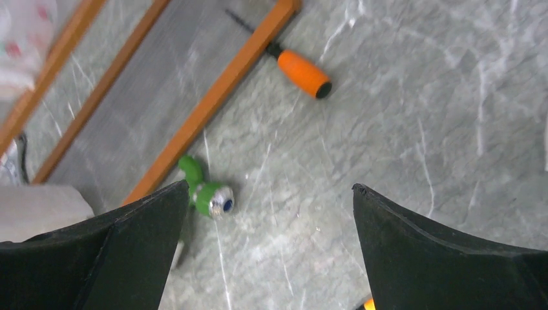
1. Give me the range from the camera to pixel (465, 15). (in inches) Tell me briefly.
Relative to the camera, pixel (465, 15) sits at a depth of 10.0 in.
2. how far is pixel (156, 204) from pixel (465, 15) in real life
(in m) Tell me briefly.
Measured point to point, pixel (465, 15) and pixel (156, 204) are 0.301 m apart.
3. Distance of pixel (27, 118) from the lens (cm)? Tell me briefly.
The camera is separated from pixel (27, 118) by 22.7 cm.
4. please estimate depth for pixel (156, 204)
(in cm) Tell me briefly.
Looking through the camera, pixel (156, 204) is about 11.4 cm away.
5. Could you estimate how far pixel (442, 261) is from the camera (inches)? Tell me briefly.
Along the camera's viewing axis, pixel (442, 261) is 2.6 in out.
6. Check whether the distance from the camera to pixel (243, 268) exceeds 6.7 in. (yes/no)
Yes
